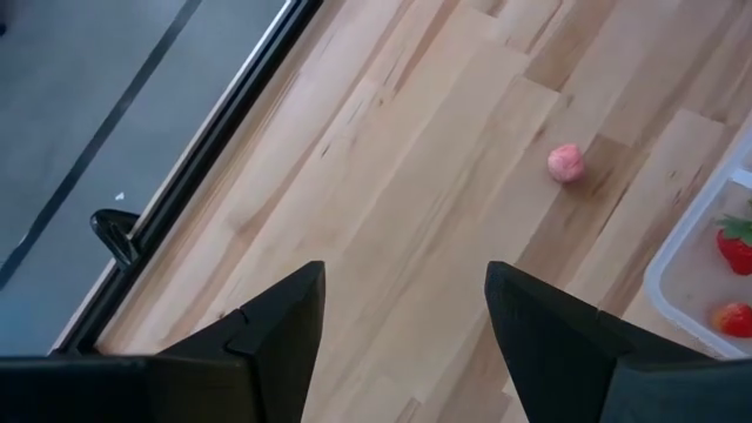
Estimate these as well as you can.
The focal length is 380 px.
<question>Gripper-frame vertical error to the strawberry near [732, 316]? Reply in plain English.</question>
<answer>The gripper's vertical error to the strawberry near [732, 316], expressed in its own frame, is 10.5 centimetres down.</answer>
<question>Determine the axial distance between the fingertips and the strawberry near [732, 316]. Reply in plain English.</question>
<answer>The gripper's remaining advance to be level with the strawberry near [732, 316] is 13.4 centimetres.</answer>
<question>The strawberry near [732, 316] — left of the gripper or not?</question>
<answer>No.</answer>
